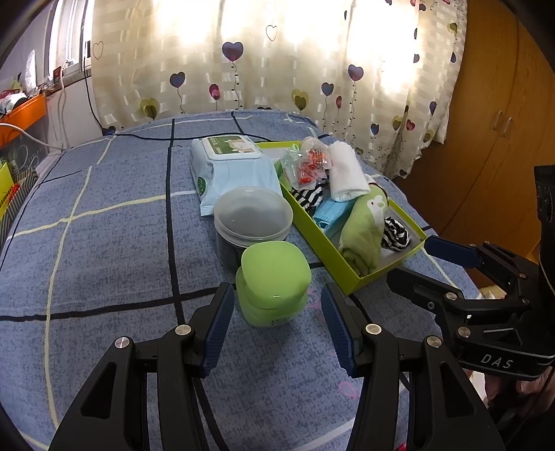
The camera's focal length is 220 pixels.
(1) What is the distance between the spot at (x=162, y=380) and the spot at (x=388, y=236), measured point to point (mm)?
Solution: 276
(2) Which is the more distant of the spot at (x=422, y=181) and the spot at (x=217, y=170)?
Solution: spot at (x=422, y=181)
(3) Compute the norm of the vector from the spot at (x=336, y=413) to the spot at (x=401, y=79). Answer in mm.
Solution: 979
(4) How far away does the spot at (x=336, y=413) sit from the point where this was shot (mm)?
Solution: 117
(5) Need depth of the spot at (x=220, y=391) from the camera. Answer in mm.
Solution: 122
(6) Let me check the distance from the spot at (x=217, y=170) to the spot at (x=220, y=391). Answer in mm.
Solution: 210
